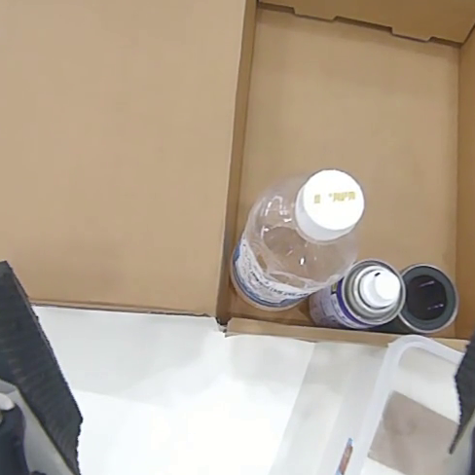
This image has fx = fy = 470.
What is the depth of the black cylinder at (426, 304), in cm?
34.6
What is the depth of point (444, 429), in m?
0.397
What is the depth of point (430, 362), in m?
0.405
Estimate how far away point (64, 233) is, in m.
0.329
